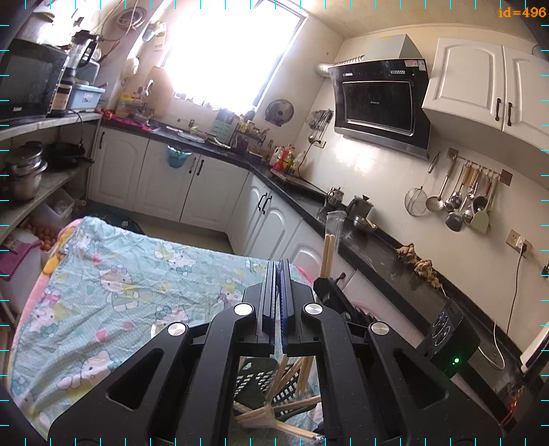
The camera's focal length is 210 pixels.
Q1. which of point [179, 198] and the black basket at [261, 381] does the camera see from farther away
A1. Point [179, 198]

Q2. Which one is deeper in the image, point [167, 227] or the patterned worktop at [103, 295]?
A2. Point [167, 227]

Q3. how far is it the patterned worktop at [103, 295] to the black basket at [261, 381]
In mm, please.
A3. 337mm

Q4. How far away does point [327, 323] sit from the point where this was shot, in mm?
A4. 70mm

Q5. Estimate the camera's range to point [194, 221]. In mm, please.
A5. 1669mm

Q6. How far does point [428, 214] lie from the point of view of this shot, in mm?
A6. 936mm

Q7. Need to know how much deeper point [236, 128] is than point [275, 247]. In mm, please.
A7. 808mm

